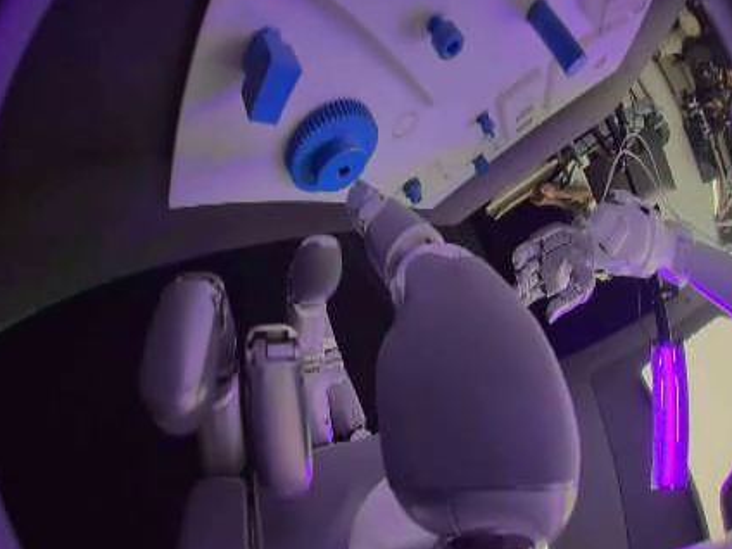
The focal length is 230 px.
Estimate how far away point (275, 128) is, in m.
0.109
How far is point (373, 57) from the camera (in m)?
0.096
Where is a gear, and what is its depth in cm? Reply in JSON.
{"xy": [330, 144], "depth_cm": 12.1}
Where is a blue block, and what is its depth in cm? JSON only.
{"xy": [270, 73], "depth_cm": 5.6}
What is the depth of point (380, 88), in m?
0.118
